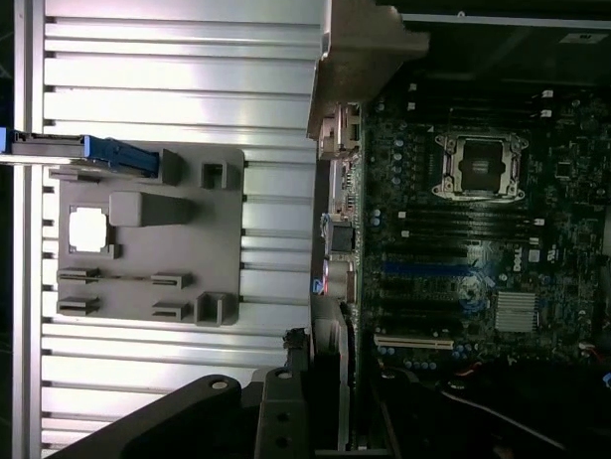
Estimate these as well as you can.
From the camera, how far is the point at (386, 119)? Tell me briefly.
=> Maybe 0.43m.
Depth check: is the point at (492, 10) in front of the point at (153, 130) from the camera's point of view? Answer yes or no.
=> Yes.
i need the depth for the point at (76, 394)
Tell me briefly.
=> Approximately 0.48m.
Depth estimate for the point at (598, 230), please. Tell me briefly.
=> I'd say 0.42m.
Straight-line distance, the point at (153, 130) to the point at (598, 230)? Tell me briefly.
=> 0.52m or so.
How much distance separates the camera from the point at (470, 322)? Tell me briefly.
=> I'd estimate 0.43m.
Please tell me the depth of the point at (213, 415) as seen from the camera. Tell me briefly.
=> That's 0.09m.
